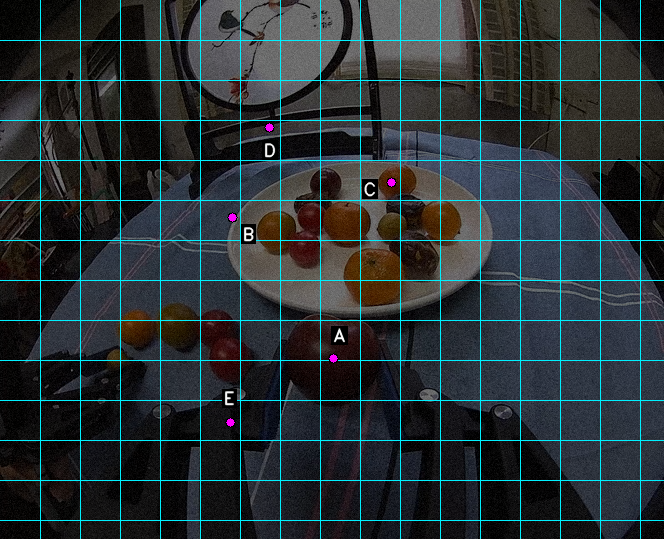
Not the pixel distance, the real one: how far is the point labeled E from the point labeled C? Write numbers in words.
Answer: twenty-eight centimetres
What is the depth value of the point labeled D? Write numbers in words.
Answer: one hundred four centimetres
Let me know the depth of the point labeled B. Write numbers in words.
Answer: thirty-three centimetres
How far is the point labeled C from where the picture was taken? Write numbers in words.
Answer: twenty-seven centimetres
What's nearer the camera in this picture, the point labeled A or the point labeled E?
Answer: the point labeled E
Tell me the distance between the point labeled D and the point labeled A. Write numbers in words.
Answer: one hundred twenty-six centimetres
